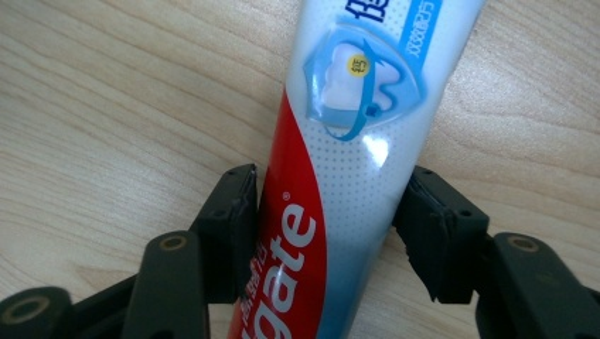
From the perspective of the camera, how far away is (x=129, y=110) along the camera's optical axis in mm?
111

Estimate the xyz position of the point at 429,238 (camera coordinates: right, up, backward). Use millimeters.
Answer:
(31, -16, -73)

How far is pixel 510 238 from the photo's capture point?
2.56 inches

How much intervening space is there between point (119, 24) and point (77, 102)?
3.3 centimetres

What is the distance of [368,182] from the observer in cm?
6.9

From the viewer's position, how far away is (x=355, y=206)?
0.230 feet

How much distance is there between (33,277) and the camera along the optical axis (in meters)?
0.129

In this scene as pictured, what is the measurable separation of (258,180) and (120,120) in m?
0.055

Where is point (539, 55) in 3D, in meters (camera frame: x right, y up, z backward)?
(0.078, 0.037, -0.098)

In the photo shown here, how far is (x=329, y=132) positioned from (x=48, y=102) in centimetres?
11.0

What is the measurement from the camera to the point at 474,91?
10.2cm

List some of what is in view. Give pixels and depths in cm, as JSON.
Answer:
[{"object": "red-and-white toothpaste tube", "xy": [340, 141], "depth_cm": 6.8}]

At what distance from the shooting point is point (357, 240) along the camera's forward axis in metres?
0.073

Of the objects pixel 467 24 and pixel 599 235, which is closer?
pixel 467 24

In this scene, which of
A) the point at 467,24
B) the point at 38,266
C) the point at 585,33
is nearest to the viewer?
the point at 467,24

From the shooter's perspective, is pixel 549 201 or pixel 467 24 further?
pixel 549 201

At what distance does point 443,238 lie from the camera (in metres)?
0.068

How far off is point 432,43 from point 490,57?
51 mm
